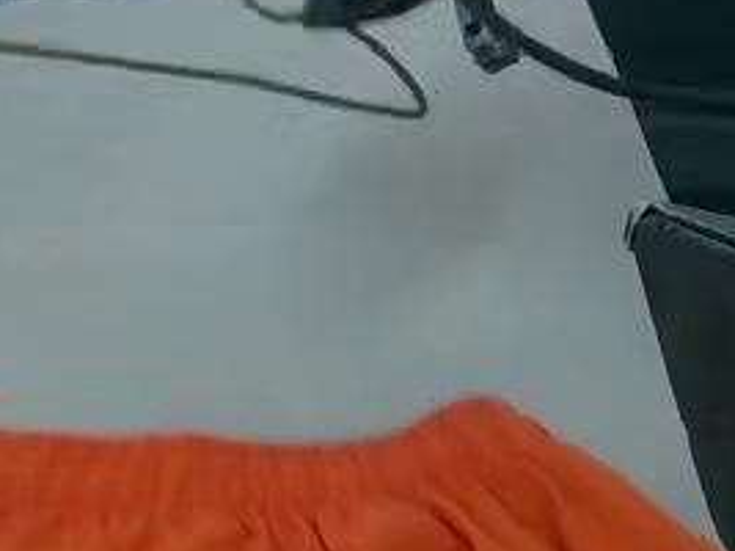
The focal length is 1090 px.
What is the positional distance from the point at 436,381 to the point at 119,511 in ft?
0.417

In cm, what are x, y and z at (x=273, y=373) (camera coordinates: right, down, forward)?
(-3.7, 3.6, 41.4)

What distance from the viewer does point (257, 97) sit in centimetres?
57.5

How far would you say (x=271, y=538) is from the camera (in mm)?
321

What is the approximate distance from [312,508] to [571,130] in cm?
25.5

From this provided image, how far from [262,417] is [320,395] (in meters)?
0.023

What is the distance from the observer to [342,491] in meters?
0.337

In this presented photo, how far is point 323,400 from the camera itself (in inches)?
15.79

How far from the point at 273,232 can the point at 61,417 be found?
131 millimetres

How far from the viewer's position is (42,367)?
42.4 cm

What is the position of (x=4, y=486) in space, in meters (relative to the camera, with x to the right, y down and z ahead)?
(-0.118, 0.069, 0.343)

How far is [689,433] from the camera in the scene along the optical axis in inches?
4.12

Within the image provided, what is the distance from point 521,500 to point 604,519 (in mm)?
24

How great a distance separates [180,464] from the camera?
0.344 m

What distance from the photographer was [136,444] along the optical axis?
35.0 centimetres

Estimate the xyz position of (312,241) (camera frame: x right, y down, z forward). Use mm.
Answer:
(-25, -16, 474)

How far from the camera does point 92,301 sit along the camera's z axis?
45.4cm

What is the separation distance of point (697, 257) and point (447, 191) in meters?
0.394
